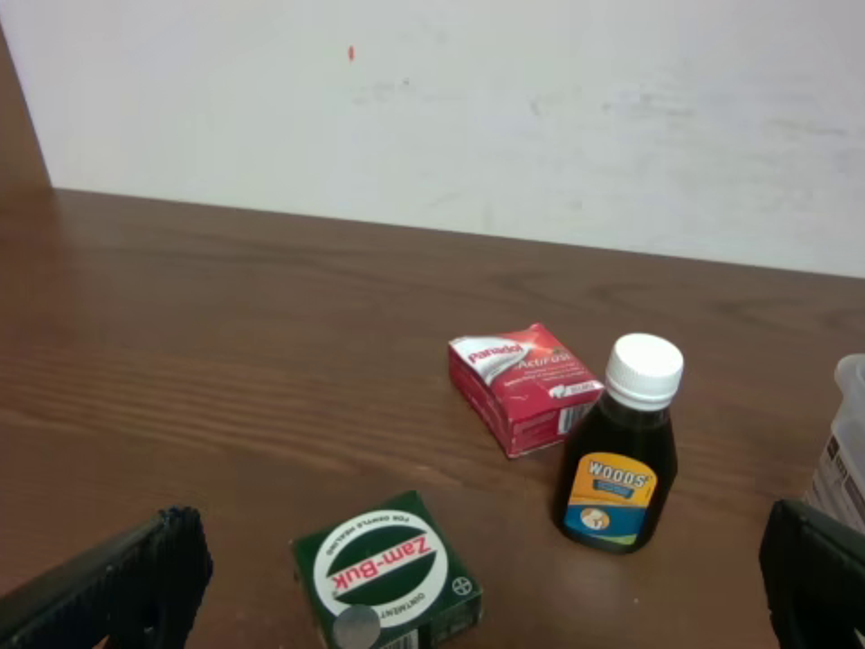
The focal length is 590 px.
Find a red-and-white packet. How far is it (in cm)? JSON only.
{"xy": [525, 381], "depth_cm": 34.8}
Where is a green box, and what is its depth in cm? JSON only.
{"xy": [391, 588], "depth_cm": 23.8}
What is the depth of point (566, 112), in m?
0.540
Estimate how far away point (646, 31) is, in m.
0.497
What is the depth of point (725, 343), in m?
0.468
